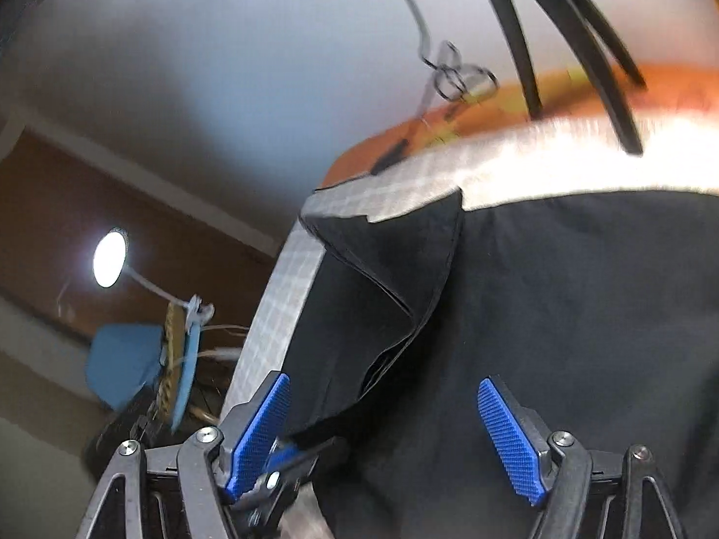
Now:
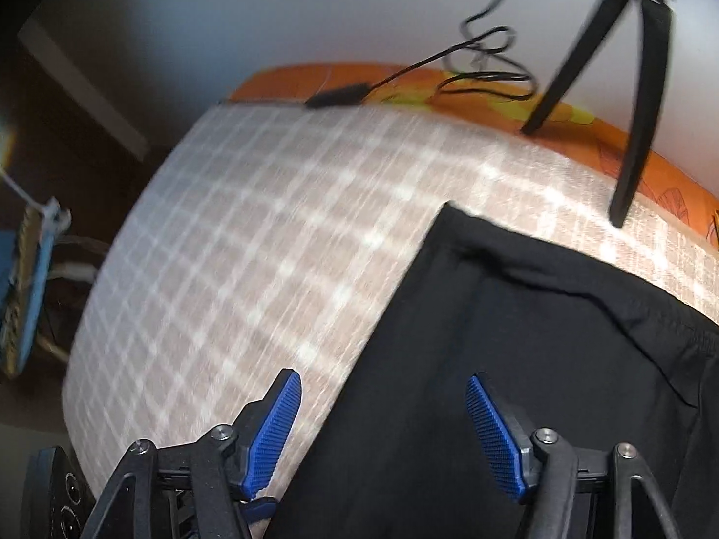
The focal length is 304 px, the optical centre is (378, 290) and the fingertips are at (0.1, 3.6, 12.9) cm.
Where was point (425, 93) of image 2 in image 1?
[451, 125]
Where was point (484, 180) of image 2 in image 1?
[503, 174]
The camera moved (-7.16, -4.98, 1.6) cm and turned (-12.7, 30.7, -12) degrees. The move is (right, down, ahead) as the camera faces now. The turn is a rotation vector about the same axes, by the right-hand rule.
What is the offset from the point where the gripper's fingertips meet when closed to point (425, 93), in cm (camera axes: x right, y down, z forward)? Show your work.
In image 1: (451, 125)
Lens distortion: too large to triangulate
Depth ≈ 24.1 cm
Right of the camera ≈ 4.4 cm
Down from the camera ≈ -18.7 cm
From the fingertips = (right, down, depth) − fingertips = (4.4, -18.7, 24.1) − (0.1, 3.6, 12.9) = (4.3, -22.3, 11.2) cm
Between the fingers? no
